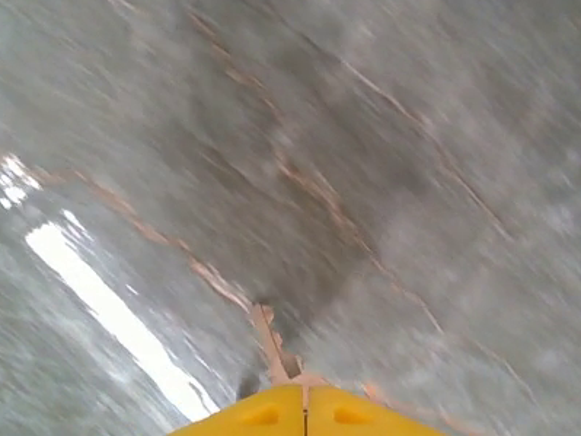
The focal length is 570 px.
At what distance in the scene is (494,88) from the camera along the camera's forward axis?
105 millimetres

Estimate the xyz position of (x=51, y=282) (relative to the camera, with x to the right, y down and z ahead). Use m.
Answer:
(-0.047, 0.013, 0.113)

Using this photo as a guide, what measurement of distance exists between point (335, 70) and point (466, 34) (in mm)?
24

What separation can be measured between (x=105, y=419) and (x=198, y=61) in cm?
7.8

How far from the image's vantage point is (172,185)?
10.8cm

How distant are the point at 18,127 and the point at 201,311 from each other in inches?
1.92

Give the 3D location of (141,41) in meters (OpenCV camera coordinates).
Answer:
(-0.026, -0.031, 0.099)

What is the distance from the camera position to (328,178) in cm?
10.9

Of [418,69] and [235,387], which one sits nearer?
[418,69]

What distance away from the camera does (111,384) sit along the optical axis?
0.121 meters

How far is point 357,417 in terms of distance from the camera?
8.1 centimetres

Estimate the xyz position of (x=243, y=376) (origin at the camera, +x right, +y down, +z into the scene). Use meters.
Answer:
(-0.010, 0.034, 0.122)

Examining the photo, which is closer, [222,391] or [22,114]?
[22,114]

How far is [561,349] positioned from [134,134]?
10.0 cm

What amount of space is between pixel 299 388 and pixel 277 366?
0.033 m

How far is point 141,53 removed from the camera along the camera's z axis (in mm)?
100

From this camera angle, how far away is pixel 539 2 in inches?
3.95

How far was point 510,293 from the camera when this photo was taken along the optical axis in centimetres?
11.9

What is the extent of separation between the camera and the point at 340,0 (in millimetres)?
99

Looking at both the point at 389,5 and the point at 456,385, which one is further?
the point at 456,385

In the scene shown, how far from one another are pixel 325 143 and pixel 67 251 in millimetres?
54
